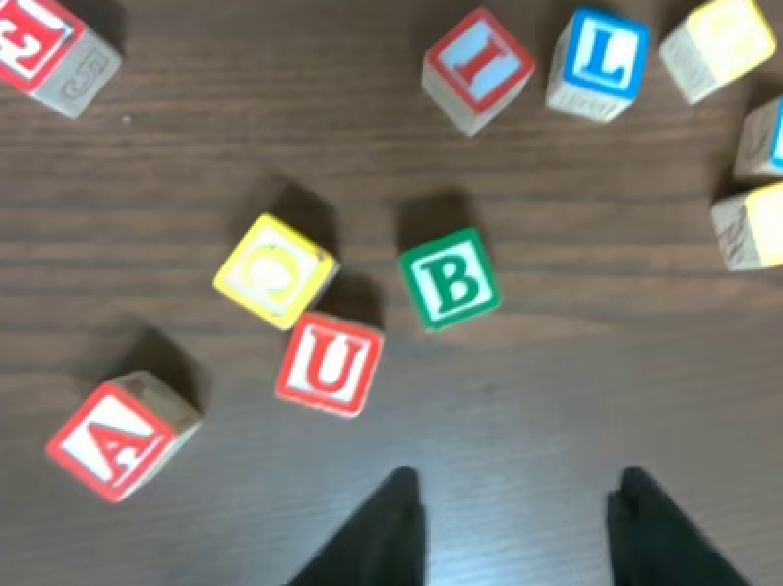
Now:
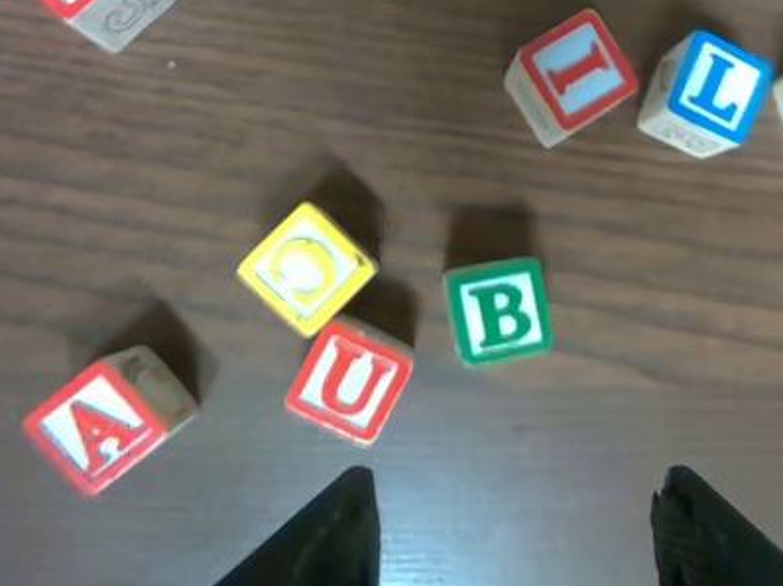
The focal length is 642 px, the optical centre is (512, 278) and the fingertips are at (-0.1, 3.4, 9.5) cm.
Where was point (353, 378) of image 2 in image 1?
[331, 359]
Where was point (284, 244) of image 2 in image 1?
[251, 254]
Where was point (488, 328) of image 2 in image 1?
[442, 296]
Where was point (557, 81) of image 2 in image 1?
[464, 74]
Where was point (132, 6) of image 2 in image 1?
[84, 74]
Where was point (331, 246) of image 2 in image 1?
[292, 248]
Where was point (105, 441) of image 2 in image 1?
[122, 452]
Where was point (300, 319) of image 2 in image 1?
[275, 316]
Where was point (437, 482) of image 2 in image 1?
[426, 447]
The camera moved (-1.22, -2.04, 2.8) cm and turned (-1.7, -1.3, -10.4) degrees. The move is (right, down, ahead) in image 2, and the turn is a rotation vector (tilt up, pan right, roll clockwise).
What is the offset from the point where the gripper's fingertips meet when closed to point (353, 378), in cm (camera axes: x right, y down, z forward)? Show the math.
In image 1: (331, 359)
Lens distortion: small
Without the rotation = (331, 359) rotated by (1.7, 1.3, 10.4) degrees = (337, 307)
Disparity in y = 307 - 378 = -71 px
Pixels from centre = 307 - 278 = 29 px
Depth = (focal length · move down - pixels from centre · move ahead) / disparity = (642 · (-2.04) - 29 · 2.8) / (-71) = (-1309.68 - 81.2) / (-71) = -1390.88 / (-71) = 19.6 cm
Right of the camera = (x - centre x) · depth / focal length = (353 - 512) · 19.6 / 642 = -4.9 cm
Down from the camera = (y - centre y) · depth / focal length = (378 - 278) · 19.6 / 642 = 3.1 cm
From the fingertips = (right, down, depth) - fingertips = (-4.9, 3.1, 19.6) - (-0.1, 3.4, 9.5) = (-4.8, -0.3, 10.1) cm
Between the fingers? no
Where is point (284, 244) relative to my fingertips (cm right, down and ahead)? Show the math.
In image 1: (251, 254)
Lens distortion: small
Without the rotation = (251, 254) rotated by (1.7, 1.3, 10.4) degrees = (277, 190)
Disparity in y = 190 - 244 = -54 px
Pixels from centre = 190 - 278 = -88 px
Depth = (focal length · move down - pixels from centre · move ahead) / disparity = (642 · (-2.04) - (-88) · 2.8) / (-54) = (-1309.68 - (-246.4)) / (-54) = -1063.28 / (-54) = 19.7 cm
Right of the camera = (x - centre x) · depth / focal length = (284 - 512) · 19.7 / 642 = -7.0 cm
Down from the camera = (y - centre y) · depth / focal length = (244 - 278) · 19.7 / 642 = -1.0 cm
From the fingertips = (right, down, depth) - fingertips = (-7.0, -1.0, 19.7) - (-0.1, 3.4, 9.5) = (-6.9, -4.4, 10.2) cm
Between the fingers? no
